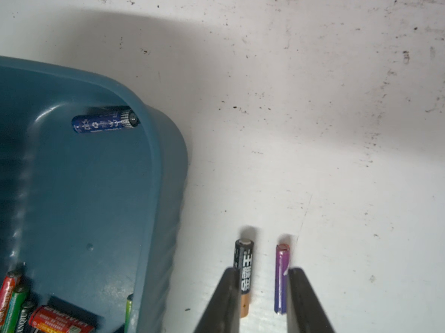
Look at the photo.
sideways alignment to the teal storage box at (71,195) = 15.3 centimetres to the left
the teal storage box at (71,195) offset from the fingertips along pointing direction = 10.2 centimetres
